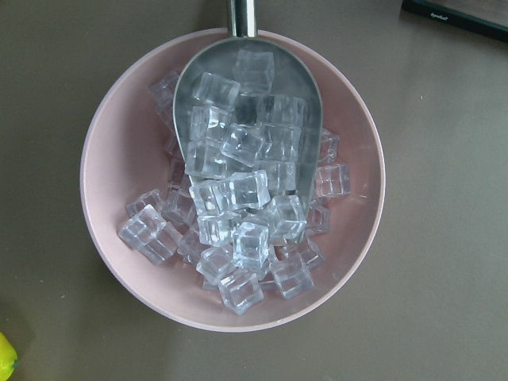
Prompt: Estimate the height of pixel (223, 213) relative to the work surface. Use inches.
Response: 3.4 in

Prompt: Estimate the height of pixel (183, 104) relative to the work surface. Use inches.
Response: 3.5 in

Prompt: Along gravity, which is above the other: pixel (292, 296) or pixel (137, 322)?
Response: pixel (292, 296)

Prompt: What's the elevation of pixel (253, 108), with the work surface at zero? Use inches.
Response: 3.4 in

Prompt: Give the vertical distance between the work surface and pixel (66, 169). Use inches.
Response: 0.0 in

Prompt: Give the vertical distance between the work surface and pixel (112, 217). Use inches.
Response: 2.8 in

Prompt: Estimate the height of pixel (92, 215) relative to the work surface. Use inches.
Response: 3.7 in

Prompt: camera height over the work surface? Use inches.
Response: 13.3 in

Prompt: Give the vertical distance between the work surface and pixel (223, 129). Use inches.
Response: 3.4 in

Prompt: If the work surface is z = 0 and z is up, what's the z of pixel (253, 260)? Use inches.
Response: 3.5 in

